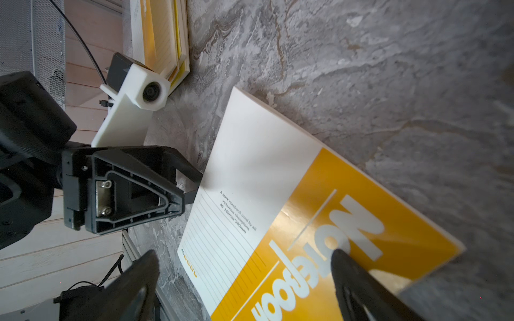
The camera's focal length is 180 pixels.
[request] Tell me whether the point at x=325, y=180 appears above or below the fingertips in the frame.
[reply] above
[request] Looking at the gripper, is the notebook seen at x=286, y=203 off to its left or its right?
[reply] right
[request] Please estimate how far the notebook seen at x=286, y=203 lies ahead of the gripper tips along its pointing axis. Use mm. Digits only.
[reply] 30
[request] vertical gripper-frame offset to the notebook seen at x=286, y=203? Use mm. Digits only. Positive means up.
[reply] 11
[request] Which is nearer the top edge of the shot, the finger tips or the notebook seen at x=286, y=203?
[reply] the notebook seen at x=286, y=203
